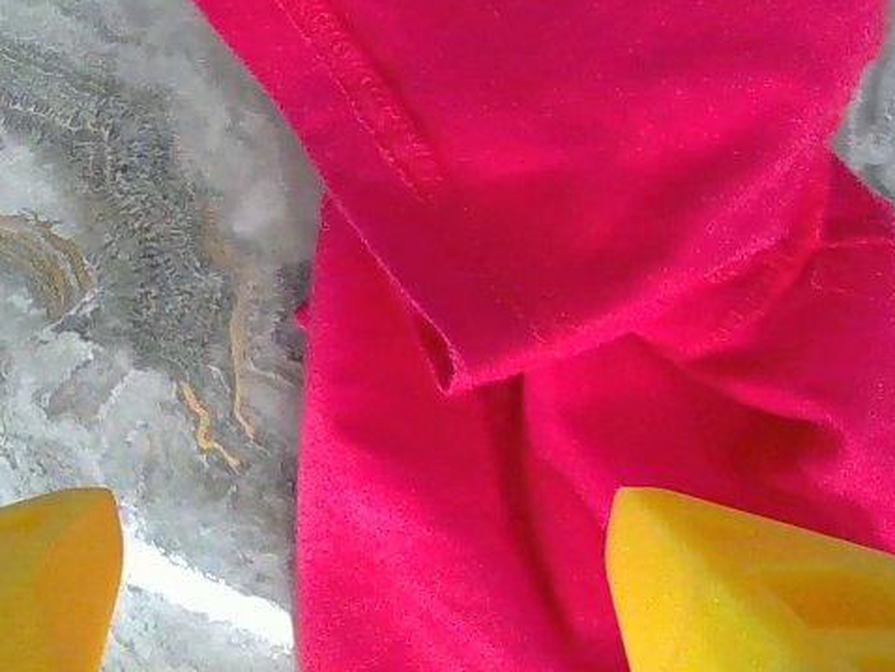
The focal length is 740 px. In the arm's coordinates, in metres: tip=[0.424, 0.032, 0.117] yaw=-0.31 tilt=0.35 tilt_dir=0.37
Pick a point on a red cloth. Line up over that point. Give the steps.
Red cloth: at (562, 42)
Going straight down, the gripper lands at: (257, 308)
Gap right in the image: about 0.054 m
Gap up in the image: about 0.063 m
Image right, in the arm's axes = (cos(yaw), sin(yaw)) = (cos(-0.31), sin(-0.31)) = (0.952, -0.305)
Image up, in the arm's axes = (-sin(yaw), cos(yaw)) = (0.305, 0.952)
Move = gap right * image right + gap up * image up = 0.054 * (0.952, -0.305) + 0.063 * (0.305, 0.952) = (0.071, 0.044) m
Target = tip + move = (0.424, 0.032) + (0.071, 0.044) = (0.495, 0.076) m
Distance to move = sqrt(0.071^2 + 0.044^2) = 0.084 m
Lined up before moving (within 0.02 m)? 0.084 >= 0.02, so no
